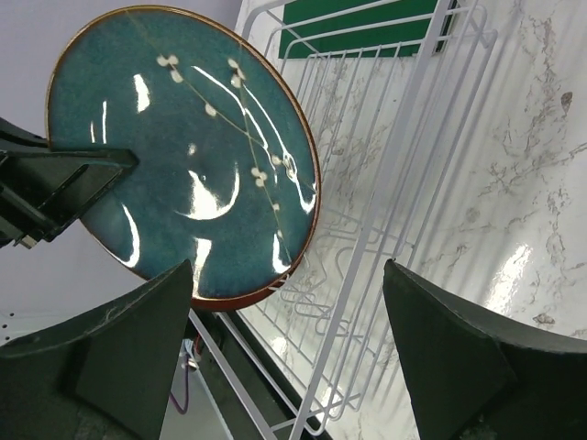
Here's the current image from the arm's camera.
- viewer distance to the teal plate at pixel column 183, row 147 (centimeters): 26.5
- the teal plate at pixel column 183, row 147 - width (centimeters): 20.9
